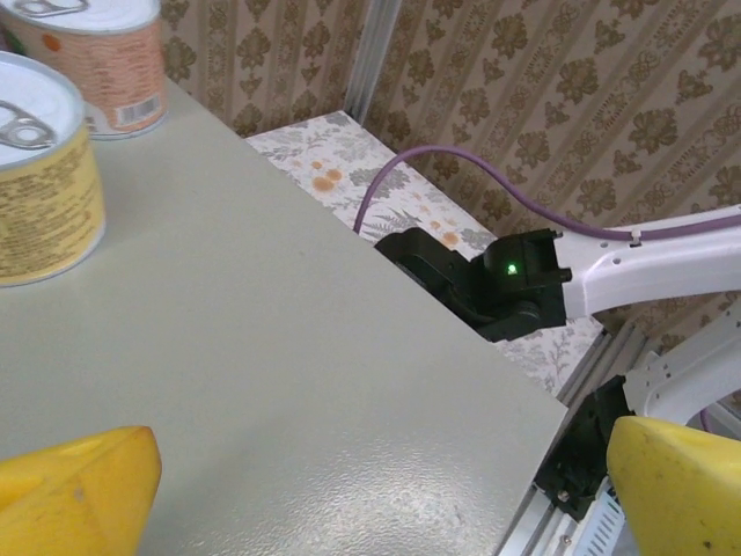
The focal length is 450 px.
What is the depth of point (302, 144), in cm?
89.0
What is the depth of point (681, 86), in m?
0.630
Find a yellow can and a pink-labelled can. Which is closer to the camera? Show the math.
Yellow can: at (52, 214), depth ≈ 17.8 cm
Pink-labelled can: at (101, 43), depth ≈ 21.8 cm
Depths: 17.8 < 21.8
Answer: yellow can
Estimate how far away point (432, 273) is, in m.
0.382
